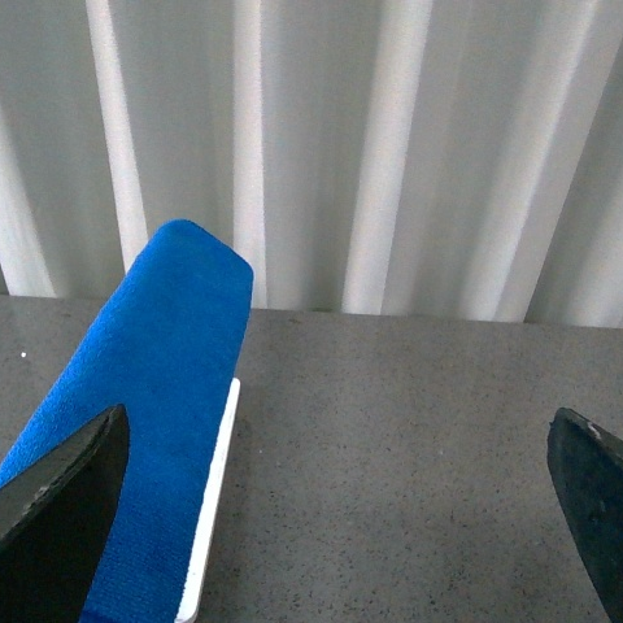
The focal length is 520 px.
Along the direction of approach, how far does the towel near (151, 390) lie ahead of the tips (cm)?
17.0 cm.
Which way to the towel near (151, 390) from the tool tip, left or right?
Left.
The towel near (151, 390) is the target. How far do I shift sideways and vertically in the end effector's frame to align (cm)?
Left 8.9 cm, down 12.2 cm.
